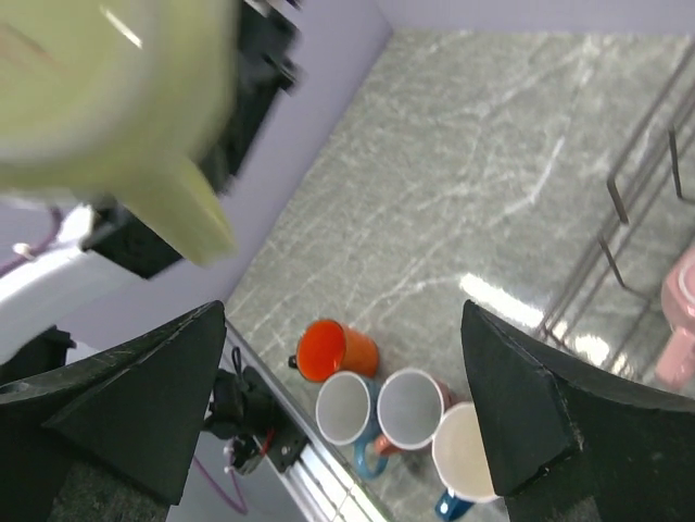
<question>If the photo were rotated 180 degrees, would the handle at [365, 472] be to the left or right of the pink cup at [677, 363]?</question>
<answer>right</answer>
<question>A robot reported the pink cup at [677, 363] as the more distant object compared with the handle at [365, 472]. Was that report accurate?</question>
<answer>no</answer>
<question>Does the pink cup at [677, 363] fail to be nearer the camera than the handle at [365, 472]?</question>
<answer>no</answer>
